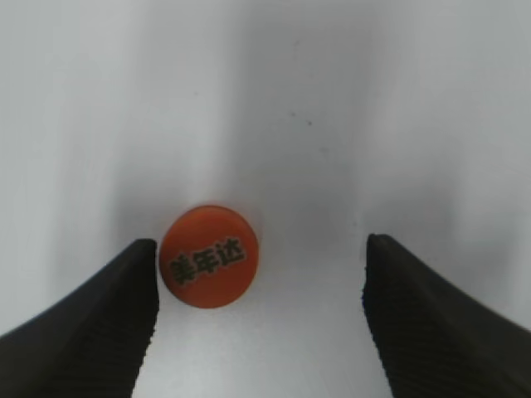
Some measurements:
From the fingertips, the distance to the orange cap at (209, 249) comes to 0.8 in.
